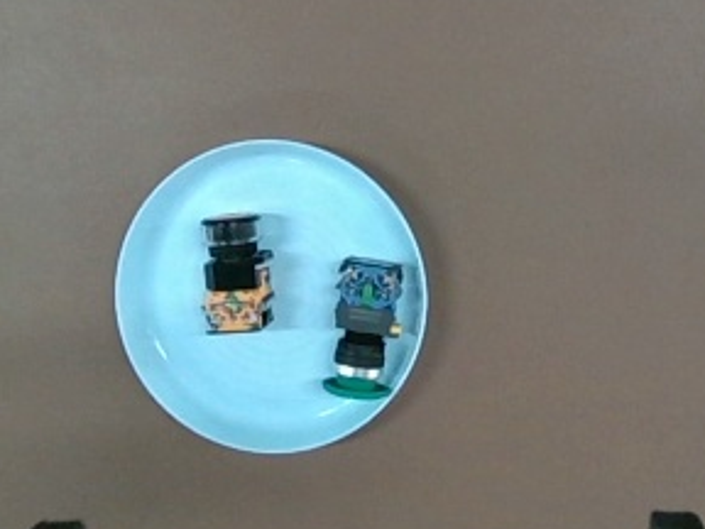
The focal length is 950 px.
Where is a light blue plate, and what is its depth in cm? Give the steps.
Pixel: (246, 390)
Opposite edges: (116, 296), (427, 296)
Size in the image = 427 - 116 = 311 px
Physical size ≈ 18.4 cm
Distance from the camera = focal length × physical size / size in the image = 950 × 18.4 / 311 = 56.2 cm
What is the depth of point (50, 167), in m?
0.58
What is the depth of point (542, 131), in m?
0.55
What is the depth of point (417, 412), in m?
0.57
